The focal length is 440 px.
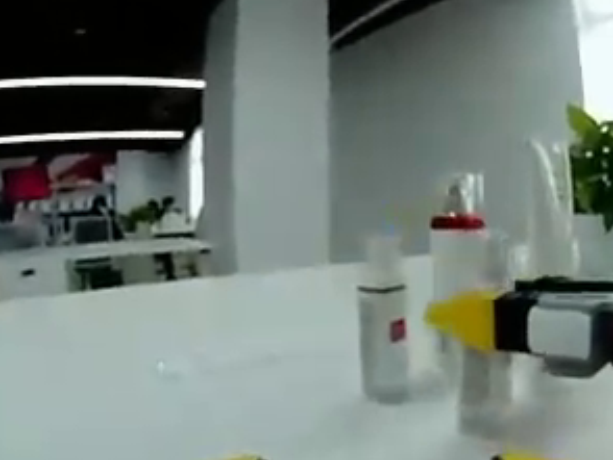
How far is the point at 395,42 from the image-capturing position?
343.8 cm

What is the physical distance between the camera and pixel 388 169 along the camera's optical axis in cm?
352.6

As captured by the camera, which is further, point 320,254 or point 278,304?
point 320,254

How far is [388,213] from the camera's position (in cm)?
353.1

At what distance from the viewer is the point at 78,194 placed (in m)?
4.62

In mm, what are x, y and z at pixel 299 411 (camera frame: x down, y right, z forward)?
(128, -8, 295)

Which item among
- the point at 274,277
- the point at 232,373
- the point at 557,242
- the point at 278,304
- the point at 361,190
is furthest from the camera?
the point at 361,190

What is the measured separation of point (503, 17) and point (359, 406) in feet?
9.70

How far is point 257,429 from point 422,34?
3.45m

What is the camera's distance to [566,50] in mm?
2111

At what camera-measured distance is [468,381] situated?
23.8 centimetres

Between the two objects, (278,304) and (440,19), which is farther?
(440,19)

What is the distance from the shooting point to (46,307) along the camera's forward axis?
705mm

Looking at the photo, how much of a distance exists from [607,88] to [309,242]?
6.965 feet

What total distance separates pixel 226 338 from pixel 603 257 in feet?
2.41

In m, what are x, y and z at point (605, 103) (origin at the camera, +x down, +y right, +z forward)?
(-0.734, 1.597, 1.939)

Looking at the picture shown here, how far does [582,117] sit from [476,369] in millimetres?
902

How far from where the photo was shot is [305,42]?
2.96 m

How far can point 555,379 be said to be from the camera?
29.9cm

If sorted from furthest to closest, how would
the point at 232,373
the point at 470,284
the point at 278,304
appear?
the point at 278,304 > the point at 232,373 > the point at 470,284

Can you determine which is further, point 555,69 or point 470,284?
point 555,69

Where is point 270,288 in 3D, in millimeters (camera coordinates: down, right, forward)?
(111, -71, 845)

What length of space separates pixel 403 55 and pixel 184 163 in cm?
294.2
